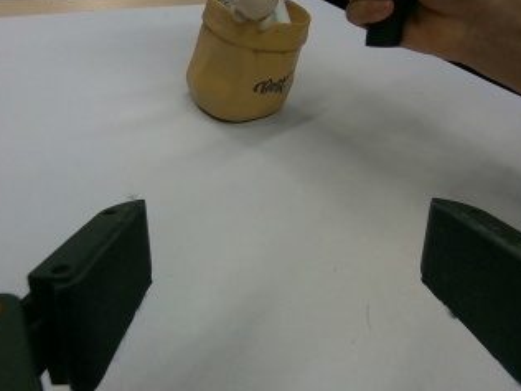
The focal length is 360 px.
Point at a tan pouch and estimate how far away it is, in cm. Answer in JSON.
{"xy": [239, 73], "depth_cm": 25.0}
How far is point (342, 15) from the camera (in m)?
0.590
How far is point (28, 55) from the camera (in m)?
0.286
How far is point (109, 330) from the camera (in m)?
0.074
